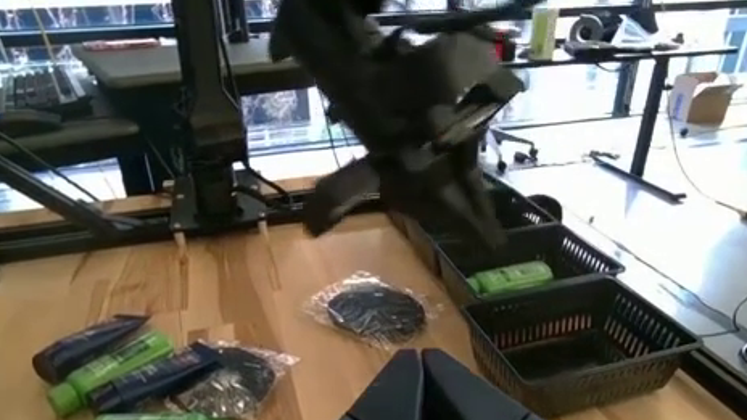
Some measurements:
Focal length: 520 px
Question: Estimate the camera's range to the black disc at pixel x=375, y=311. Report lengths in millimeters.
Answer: Roughly 523 millimeters from the viewpoint.

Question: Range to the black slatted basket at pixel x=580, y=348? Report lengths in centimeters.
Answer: Roughly 47.4 centimeters.

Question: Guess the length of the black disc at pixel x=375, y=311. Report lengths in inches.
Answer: Roughly 3.9 inches at its longest.

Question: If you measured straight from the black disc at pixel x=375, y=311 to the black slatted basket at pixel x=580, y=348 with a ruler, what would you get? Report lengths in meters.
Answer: 0.195 meters or so.

